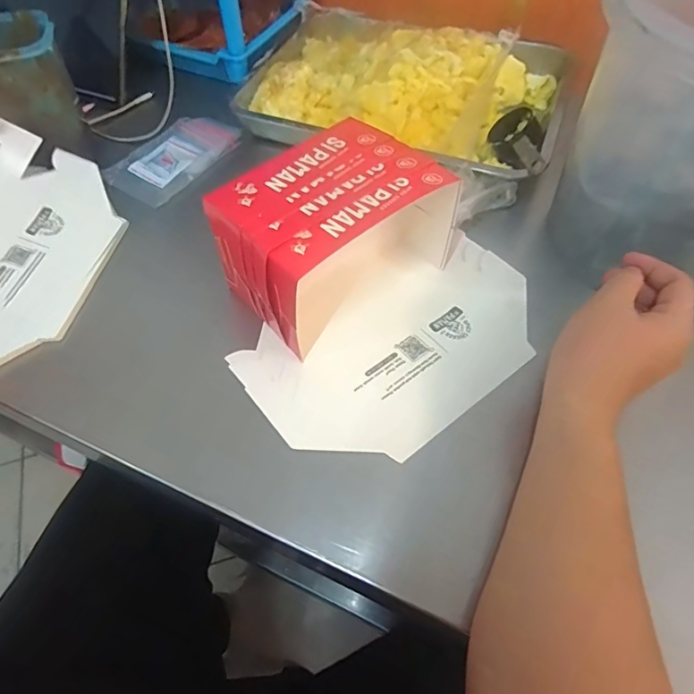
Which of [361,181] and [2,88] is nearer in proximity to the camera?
[361,181]

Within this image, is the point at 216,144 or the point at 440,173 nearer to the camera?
the point at 440,173

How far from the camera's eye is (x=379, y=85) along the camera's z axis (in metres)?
0.588

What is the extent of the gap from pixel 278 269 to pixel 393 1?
1.927 ft

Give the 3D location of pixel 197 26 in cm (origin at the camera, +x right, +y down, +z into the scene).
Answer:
(-22.0, -47.0, 71.4)

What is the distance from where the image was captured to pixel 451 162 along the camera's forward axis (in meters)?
0.513

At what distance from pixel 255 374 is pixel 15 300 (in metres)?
0.260

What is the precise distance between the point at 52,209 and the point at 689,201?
1.951 ft

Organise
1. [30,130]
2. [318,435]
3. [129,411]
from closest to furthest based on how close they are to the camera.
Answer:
[318,435] → [30,130] → [129,411]

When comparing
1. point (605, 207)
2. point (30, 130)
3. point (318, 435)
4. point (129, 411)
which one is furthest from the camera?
point (129, 411)

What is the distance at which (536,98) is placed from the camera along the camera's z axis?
658 mm

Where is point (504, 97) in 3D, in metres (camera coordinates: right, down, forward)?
(0.201, -0.319, 0.649)

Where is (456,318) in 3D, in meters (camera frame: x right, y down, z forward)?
(0.103, -0.027, 0.481)

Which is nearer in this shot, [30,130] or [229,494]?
[30,130]

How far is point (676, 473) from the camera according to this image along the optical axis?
440 mm

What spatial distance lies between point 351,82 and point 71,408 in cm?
52.4

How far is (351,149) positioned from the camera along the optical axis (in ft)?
1.471

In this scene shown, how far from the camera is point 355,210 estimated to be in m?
0.397

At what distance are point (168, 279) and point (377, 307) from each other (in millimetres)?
265

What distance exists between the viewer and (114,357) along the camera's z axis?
0.581m

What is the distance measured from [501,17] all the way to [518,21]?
2.4 centimetres

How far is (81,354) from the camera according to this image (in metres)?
0.559

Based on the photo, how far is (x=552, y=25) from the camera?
0.667m
